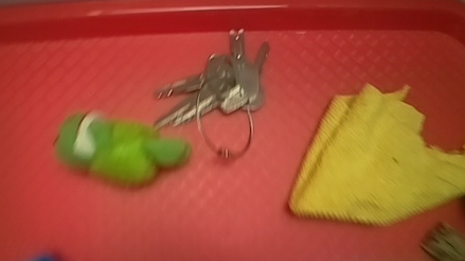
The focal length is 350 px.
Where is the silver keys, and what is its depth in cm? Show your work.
Location: (217, 90)
Opposite edges: (199, 129), (242, 29)
Size in pixels = sqrt((242 - 199)^2 + (129 - 29)^2) = 109 px
True size ≈ 7.7 cm
Distance = focal length * true size / size in pixels = 350 * 7.7 / 109 = 24.7 cm
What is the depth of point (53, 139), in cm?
23.3
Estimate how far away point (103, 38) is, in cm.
24.1
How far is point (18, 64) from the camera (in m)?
0.24
